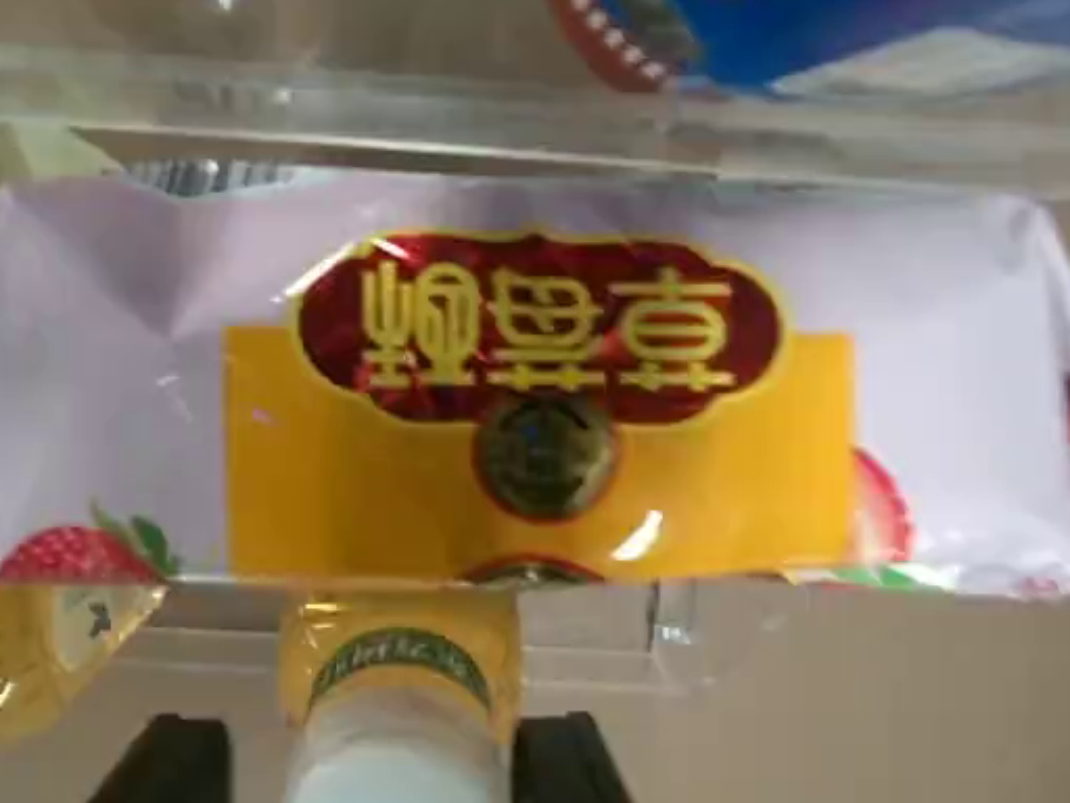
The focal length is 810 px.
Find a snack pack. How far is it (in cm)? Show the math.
Position in the image: (481, 425)
Endpoints: (439, 579), (442, 178)
Size in pixels = sqrt((442 - 439)^2 + (579 - 178)^2) = 401 px
Actual size ≈ 5.3 cm
Depth = focal length * actual size / size in pixels = 810 * 5.3 / 401 = 10.7 cm
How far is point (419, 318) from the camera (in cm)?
10.2
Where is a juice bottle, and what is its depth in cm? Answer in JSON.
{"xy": [389, 781], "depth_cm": 12.0}
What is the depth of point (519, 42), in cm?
24.7
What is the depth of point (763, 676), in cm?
30.4
